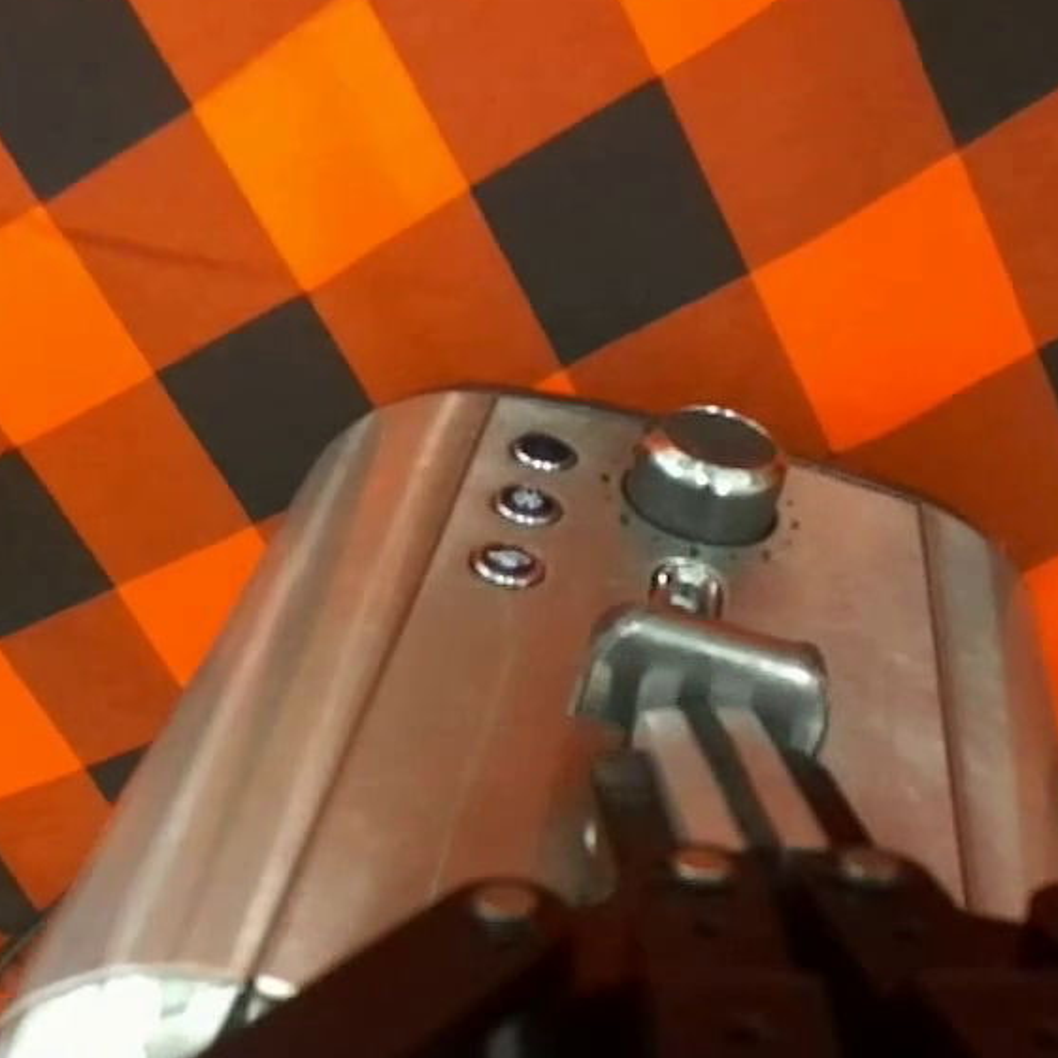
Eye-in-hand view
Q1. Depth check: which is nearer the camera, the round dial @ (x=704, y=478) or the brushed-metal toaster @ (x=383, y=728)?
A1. Pretty sure it's the brushed-metal toaster.

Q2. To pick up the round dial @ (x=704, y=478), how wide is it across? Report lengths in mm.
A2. Maybe 25 mm.

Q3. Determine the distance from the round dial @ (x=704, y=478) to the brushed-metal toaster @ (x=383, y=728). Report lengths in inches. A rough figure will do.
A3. 3 in

